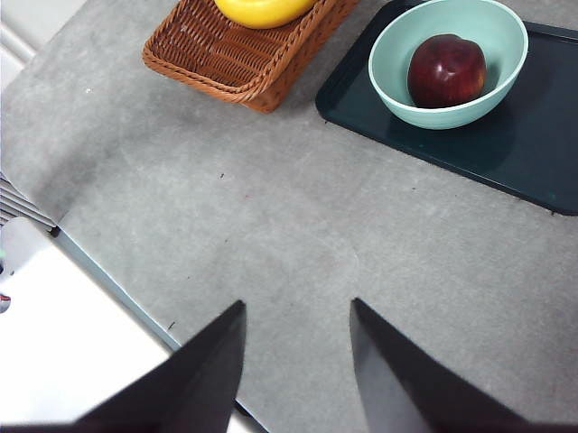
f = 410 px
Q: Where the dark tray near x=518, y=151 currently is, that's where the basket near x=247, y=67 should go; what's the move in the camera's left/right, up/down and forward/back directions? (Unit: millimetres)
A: 236mm to the right, then 121mm down, then 145mm back
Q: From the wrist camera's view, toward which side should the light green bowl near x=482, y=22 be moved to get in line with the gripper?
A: left
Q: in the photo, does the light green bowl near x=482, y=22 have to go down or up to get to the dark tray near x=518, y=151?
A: down
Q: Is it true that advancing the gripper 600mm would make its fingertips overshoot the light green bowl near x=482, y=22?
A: yes
